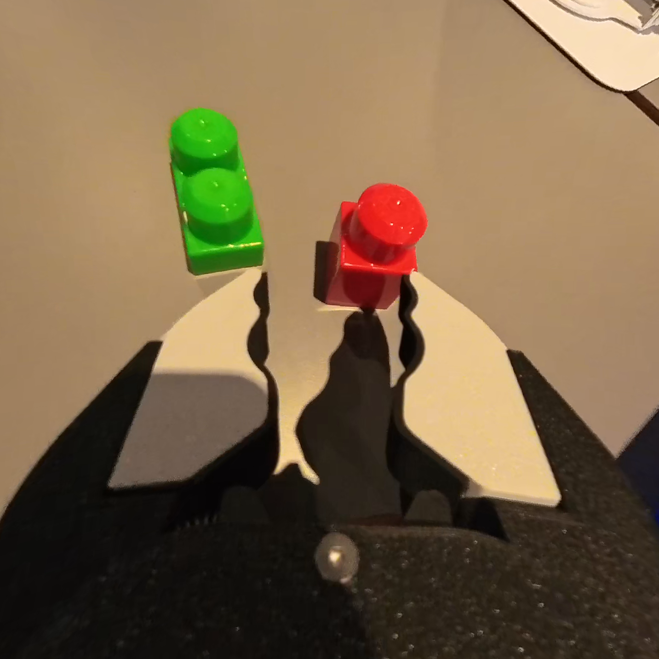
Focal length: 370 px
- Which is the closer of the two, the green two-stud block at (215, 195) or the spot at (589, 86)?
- Should be the green two-stud block at (215, 195).
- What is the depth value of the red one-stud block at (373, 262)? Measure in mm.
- The camera is 140 mm from the red one-stud block at (373, 262).
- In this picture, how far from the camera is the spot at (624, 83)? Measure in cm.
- 28.1 cm.
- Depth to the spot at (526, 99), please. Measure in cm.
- It's about 25.5 cm away.
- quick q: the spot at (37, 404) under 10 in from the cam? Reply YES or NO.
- YES
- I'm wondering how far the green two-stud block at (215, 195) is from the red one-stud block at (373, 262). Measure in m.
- Around 0.065 m, point to point.
